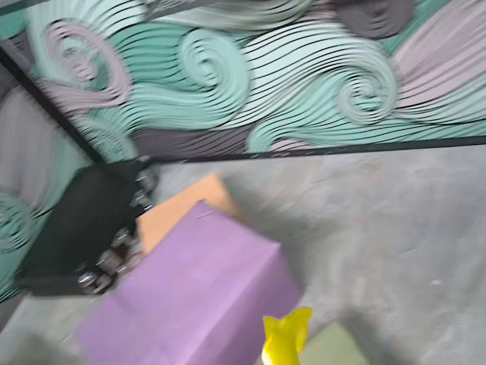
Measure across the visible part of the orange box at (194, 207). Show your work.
True size ~ 17.2 cm
Endpoints: (137, 229), (229, 194)
Apparent size = sqrt((229 - 137)**2 + (229 - 194)**2) = 98 px
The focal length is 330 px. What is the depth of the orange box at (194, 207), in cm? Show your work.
Distance from the camera = focal length * true size / apparent size = 330 * 17.2 / 98 = 57.9 cm
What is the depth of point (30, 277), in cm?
60.3
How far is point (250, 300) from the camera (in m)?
0.413
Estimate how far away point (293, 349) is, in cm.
9.8
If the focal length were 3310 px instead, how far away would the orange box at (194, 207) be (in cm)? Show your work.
Distance from the camera = focal length * true size / apparent size = 3310 * 17.2 / 98 = 580.9 cm
